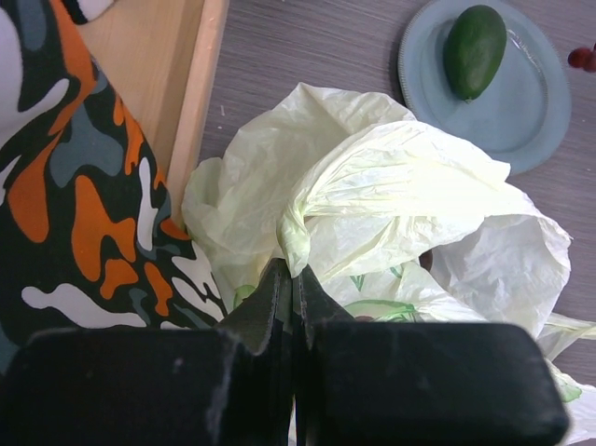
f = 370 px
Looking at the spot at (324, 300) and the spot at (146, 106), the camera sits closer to the spot at (324, 300).
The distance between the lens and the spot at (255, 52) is 14.6 in.
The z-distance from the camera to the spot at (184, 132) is 11.4 in.
